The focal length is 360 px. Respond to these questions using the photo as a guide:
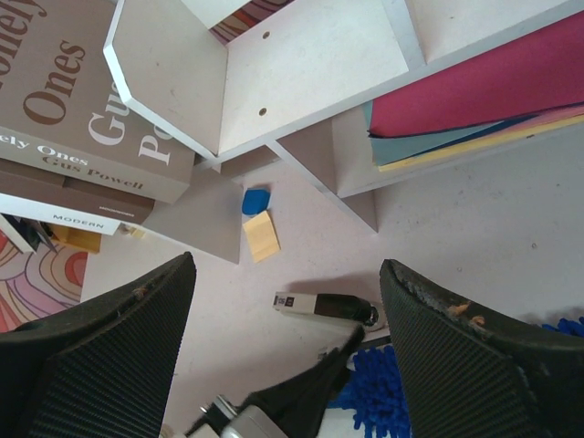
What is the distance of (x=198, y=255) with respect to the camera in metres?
0.672

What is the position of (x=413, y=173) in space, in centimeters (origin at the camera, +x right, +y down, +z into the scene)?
(12.1, -4.8, 35.5)

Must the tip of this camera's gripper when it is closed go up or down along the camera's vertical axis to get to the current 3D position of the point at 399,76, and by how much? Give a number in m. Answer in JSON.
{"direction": "up", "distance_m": 0.117}

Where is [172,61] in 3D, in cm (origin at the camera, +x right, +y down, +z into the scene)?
(-10.0, -13.6, 30.3)

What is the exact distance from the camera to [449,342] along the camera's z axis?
0.281 ft

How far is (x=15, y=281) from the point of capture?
2.657 feet

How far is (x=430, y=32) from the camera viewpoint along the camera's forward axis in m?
0.239

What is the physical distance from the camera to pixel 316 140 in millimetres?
377

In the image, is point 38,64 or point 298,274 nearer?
point 38,64

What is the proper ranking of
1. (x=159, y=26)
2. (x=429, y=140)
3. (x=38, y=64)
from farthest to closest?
1. (x=429, y=140)
2. (x=159, y=26)
3. (x=38, y=64)

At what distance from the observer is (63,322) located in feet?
0.255

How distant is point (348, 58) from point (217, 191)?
37.7 cm

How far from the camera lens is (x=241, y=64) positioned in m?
0.357

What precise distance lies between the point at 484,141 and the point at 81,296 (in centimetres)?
90.1

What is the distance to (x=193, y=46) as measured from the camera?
0.333 metres

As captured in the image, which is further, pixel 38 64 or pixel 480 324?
pixel 38 64

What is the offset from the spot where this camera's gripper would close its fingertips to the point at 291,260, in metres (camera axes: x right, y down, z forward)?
(0.002, 0.040, 0.399)

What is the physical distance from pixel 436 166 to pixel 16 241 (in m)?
0.773

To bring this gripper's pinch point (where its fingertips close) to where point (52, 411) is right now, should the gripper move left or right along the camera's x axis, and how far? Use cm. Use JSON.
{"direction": "left", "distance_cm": 4.2}

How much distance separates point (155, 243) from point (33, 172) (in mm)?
502

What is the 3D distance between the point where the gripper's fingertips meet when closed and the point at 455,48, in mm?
180

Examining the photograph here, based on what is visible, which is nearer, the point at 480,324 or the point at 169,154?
the point at 480,324

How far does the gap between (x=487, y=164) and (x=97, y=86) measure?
0.422 m

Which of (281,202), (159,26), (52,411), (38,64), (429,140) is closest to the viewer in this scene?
(52,411)

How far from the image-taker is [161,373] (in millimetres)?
112

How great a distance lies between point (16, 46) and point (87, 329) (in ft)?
0.924

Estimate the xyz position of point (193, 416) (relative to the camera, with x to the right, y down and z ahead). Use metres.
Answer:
(-0.147, 0.294, 0.545)
